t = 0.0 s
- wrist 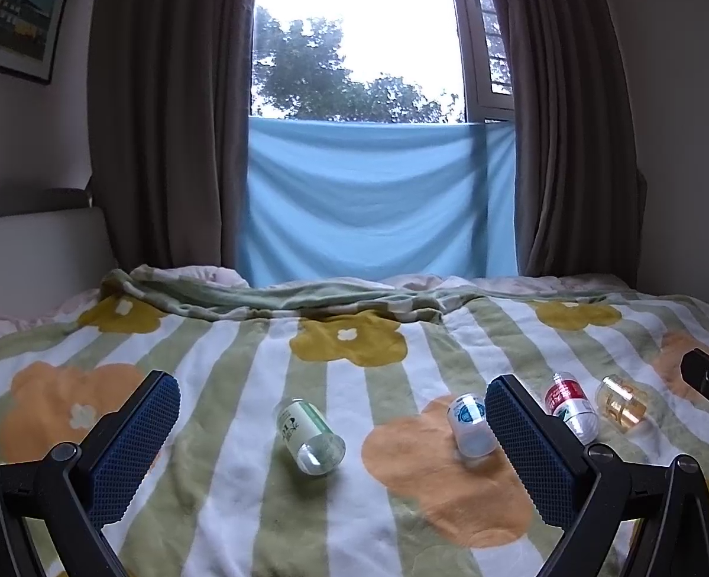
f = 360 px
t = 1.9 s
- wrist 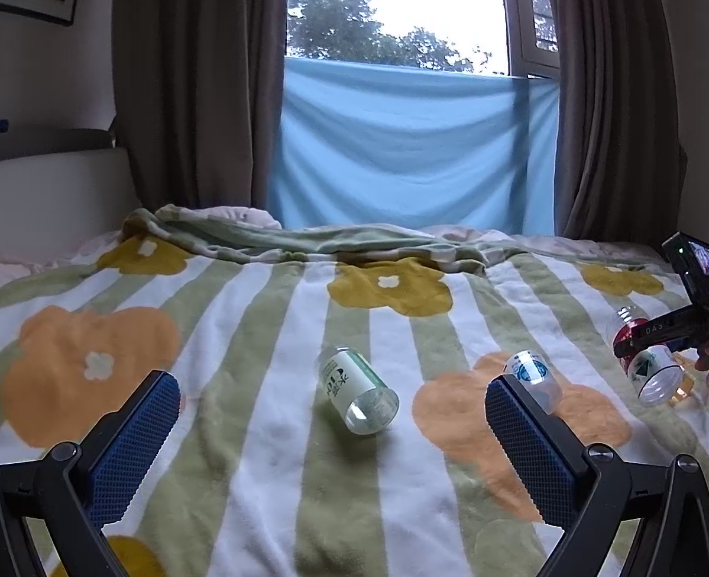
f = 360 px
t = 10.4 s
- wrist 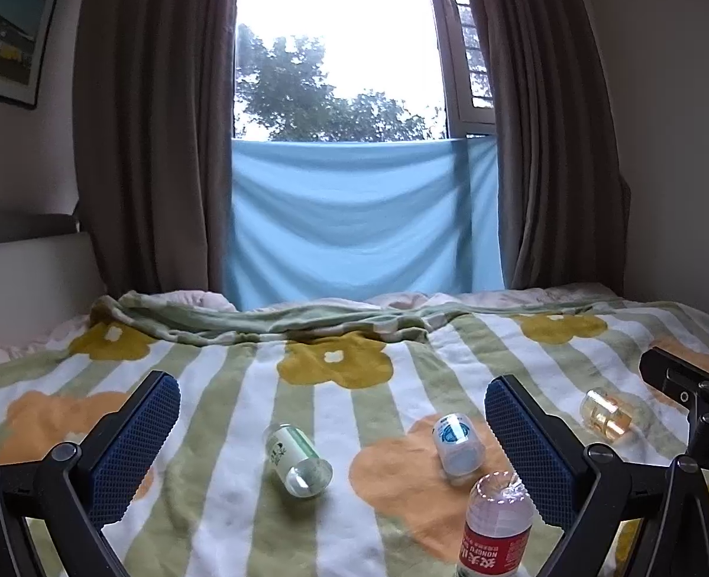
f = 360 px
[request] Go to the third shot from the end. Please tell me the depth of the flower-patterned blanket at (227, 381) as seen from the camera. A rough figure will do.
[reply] Roughly 585 mm.
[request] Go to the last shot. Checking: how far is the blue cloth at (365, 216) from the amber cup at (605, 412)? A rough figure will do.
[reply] Just about 1077 mm.
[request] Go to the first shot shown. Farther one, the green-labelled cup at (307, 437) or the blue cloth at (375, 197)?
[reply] The blue cloth.
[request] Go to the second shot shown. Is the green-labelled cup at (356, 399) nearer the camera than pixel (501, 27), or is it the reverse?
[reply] The green-labelled cup at (356, 399).
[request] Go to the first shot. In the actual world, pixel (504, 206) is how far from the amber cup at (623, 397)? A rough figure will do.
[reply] 1066 mm
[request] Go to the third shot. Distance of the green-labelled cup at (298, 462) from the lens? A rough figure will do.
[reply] That's 392 mm.
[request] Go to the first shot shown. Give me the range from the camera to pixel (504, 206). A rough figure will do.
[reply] About 1338 mm.
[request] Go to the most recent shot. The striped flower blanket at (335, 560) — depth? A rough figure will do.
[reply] It's roughly 294 mm from the lens.
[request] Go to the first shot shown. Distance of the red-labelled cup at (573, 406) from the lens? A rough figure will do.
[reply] It's roughly 412 mm from the lens.
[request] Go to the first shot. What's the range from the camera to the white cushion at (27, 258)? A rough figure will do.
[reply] Roughly 652 mm from the viewpoint.
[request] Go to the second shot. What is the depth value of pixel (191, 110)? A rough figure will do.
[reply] About 962 mm.
